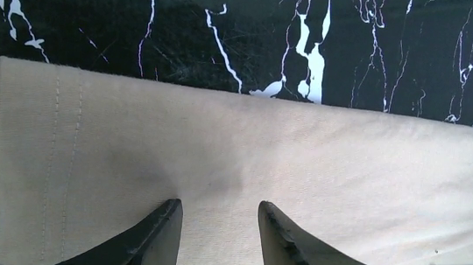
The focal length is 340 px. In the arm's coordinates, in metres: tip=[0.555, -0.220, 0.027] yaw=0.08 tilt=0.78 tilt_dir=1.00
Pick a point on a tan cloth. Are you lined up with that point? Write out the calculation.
Tan cloth: at (78, 151)
Going straight down, the gripper lands at: (203, 201)
Offset right in the picture ≈ -0.053 m
Offset up in the picture ≈ 0.030 m
Picture right, in the arm's axes = (cos(yaw), sin(yaw)) = (cos(0.08), sin(0.08)) = (0.997, 0.080)
Picture up, in the arm's axes = (-sin(yaw), cos(yaw)) = (-0.080, 0.997)
Move = offset right × picture right + offset up × picture up = -0.053 × (0.997, 0.080) + 0.030 × (-0.080, 0.997) = (-0.055, 0.026) m
Goal = tip + move = (0.555, -0.220) + (-0.055, 0.026) = (0.500, -0.194) m
Distance to move = √((-0.055)² + 0.026²) = 0.061 m
Lined up (within 0.02 m)? 0.061 ≥ 0.02, so no
